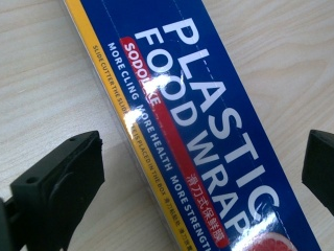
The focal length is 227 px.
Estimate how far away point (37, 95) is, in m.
0.122
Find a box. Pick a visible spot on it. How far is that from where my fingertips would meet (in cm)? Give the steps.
Where the fingertips would meet: pixel (201, 138), depth: about 11.2 cm
Box: pixel (194, 120), depth: about 8.6 cm
Ahead = object depth - fingertip depth = 8.6 - 11.2 = -2.6 cm
Right of the fingertips: about -0.5 cm
Down from the fingertips: about -0.8 cm
Distance = sqrt(ahead^2 + right^2 + down^2) = sqrt((-2.6)^2 + (-0.5)^2 + (-0.8)^2) = 2.8 cm
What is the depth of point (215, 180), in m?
0.084
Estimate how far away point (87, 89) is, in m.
0.128
